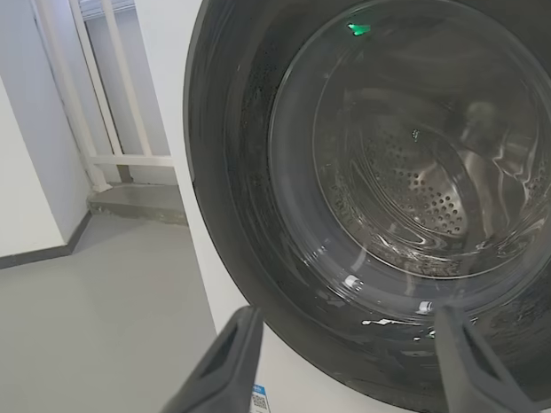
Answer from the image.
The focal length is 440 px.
[request] Looking at this photo, what's the depth of the spot at (69, 57)? A rough figure will do.
[reply] roughly 179 centimetres
[request] Would you say the spot at (334, 67) lies more than 30 centimetres from where the camera is?
[reply] yes
[request] How much more depth does the spot at (354, 357) have than the spot at (370, 30)? A rough figure will do.
[reply] roughly 9 centimetres
[request] distance camera the spot at (289, 50)
A rough figure will do.
[reply] roughly 40 centimetres
